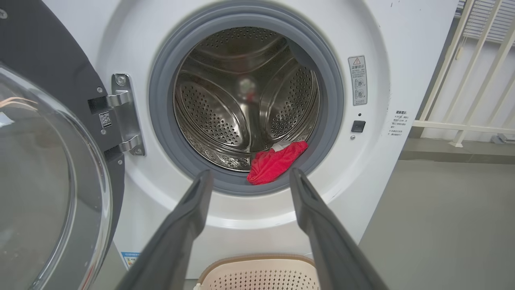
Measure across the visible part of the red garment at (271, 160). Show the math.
Actual size: about 14.2 cm
Edge pixels: (248, 181), (294, 141)
Size in the image = sqrt((294 - 248)^2 + (181 - 141)^2) = 61 px
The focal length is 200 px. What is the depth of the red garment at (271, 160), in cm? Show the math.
Distance from the camera = focal length * actual size / size in the image = 200 * 14.2 / 61 = 46.6 cm
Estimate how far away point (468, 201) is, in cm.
95.8
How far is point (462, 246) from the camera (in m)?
0.71
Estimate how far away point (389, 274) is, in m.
0.61
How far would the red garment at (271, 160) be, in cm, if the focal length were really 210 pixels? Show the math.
Distance from the camera = focal length * actual size / size in the image = 210 * 14.2 / 61 = 48.9 cm
